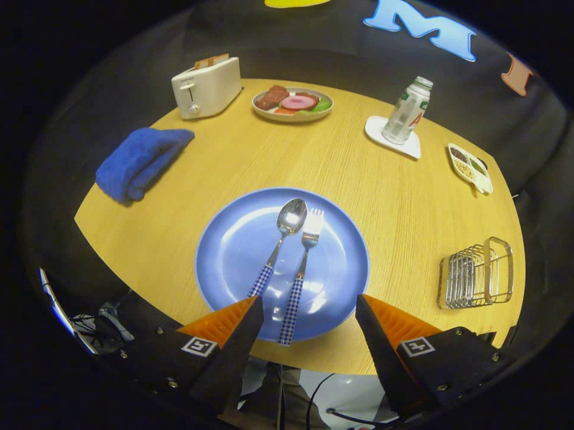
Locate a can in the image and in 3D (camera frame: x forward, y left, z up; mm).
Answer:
(407,110), at (282, -228, 246)

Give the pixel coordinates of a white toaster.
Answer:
(207,86)

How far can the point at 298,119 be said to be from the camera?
380 millimetres

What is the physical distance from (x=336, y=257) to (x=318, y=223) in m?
0.056

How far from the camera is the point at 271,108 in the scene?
41.2 centimetres

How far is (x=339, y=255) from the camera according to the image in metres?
0.228

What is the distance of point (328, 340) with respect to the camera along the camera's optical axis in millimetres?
176

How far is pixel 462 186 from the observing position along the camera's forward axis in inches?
12.39

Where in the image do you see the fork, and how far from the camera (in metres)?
[302,263], 0.225 metres

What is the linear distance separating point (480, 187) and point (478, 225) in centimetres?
13.4

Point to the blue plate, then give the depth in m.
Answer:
(226, 251), 0.231 m

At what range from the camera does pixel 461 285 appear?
172mm

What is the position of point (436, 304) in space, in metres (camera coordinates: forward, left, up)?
(0.189, -0.208, -0.148)

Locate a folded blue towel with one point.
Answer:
(139, 161)

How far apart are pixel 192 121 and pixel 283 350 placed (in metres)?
0.576

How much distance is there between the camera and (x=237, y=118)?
0.413 meters

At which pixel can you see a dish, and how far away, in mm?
(293, 113), 386 mm

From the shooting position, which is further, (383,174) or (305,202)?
(383,174)

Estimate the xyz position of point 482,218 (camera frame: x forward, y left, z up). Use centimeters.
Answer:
(26.7, -42.2, -0.3)

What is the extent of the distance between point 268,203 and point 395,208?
198 millimetres

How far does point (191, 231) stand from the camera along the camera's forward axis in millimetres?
257

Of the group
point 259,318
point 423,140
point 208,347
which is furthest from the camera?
point 423,140
